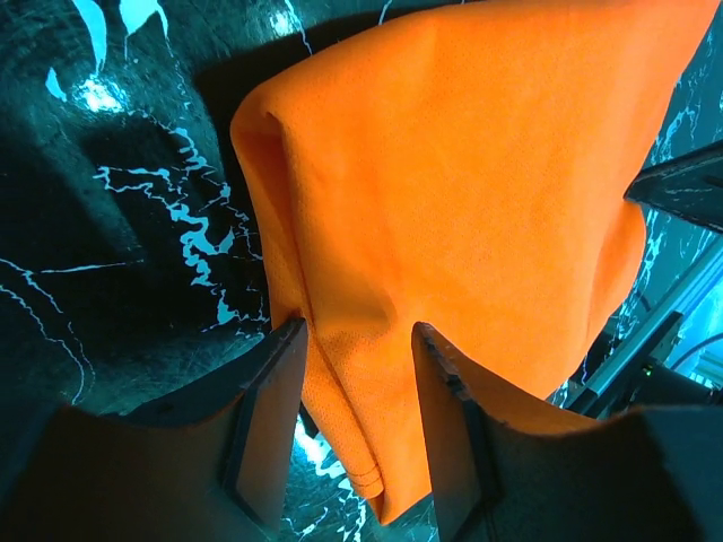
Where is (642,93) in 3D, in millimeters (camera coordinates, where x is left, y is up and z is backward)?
(-127, 83, -198)

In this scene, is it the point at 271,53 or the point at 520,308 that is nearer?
the point at 271,53

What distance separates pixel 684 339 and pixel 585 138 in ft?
1.731

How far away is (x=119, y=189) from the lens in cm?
10.5

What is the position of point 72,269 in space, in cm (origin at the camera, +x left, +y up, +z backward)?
(7.0, 0.1, -10.5)

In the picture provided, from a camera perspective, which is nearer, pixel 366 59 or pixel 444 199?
pixel 366 59

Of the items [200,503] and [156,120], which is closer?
[200,503]

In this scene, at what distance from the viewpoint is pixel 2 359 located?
10.3 cm

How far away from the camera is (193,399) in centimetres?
7.9

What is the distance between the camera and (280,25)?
114 mm

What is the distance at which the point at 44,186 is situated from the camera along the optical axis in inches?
3.75

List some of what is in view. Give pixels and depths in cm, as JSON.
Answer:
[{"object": "orange t-shirt", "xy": [475, 169], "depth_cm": 15.6}]

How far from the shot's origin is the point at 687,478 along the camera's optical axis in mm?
31

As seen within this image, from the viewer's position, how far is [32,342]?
105mm

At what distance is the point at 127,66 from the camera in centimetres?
9.6

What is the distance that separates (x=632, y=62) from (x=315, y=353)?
173 mm

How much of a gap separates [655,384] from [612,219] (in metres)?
0.301

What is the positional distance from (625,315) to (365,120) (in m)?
0.372
